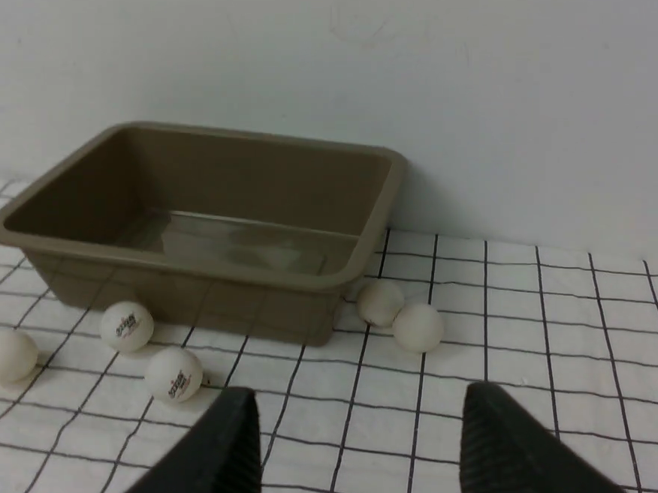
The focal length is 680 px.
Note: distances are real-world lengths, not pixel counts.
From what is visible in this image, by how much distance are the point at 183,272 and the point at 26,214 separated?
0.17 m

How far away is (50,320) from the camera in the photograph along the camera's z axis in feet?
1.95

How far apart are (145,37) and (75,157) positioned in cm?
13.2

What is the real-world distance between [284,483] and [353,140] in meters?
0.34

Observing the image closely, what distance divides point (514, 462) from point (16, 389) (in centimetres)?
52.0

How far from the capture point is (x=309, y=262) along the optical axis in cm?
65.0

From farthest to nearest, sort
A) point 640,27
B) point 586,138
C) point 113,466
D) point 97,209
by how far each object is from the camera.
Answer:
point 97,209 → point 586,138 → point 640,27 → point 113,466

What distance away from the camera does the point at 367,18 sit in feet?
1.93

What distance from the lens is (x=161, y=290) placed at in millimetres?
542

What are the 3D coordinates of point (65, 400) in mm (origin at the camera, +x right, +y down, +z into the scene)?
(-198, 116, 516)

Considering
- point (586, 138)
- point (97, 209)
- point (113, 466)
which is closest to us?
point (113, 466)

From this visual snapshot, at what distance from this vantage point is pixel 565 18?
0.55m

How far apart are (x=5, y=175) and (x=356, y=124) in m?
0.43

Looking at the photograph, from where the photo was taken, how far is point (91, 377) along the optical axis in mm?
536

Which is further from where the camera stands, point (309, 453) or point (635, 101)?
point (635, 101)

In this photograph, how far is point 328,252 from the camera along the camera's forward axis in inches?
26.05

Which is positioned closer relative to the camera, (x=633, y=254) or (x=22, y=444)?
(x=22, y=444)

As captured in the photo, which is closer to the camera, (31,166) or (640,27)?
(640,27)

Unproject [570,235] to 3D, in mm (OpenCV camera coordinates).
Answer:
(233, -10, 655)

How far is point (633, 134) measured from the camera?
0.59 m

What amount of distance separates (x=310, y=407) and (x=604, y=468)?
0.676 feet

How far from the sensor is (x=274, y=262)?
0.65 m

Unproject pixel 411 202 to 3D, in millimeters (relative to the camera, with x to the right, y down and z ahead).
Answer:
(83, -44, 682)
